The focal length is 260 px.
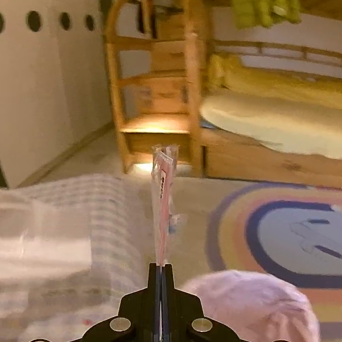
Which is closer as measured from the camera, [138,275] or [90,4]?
[138,275]

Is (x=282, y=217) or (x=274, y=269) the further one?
(x=282, y=217)

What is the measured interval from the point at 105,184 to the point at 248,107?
110.7cm

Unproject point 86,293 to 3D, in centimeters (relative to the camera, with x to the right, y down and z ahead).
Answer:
(-10.3, 14.6, 27.7)

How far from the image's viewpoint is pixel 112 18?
126.1 centimetres

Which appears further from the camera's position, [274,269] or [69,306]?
[274,269]

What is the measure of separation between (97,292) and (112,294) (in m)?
0.019

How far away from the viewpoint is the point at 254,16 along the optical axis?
1.123 metres

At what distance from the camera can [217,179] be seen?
143.7 cm

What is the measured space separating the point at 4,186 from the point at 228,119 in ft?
4.362

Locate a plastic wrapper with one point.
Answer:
[163, 197]

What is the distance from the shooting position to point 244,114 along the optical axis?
1289 millimetres

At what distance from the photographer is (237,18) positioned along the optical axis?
1191 millimetres

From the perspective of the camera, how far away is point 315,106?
1.670 m

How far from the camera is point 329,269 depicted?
768 mm

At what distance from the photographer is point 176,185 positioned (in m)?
1.406

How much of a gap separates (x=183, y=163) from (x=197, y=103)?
1.423 feet

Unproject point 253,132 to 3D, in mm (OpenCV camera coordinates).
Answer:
(413, -200, 1260)
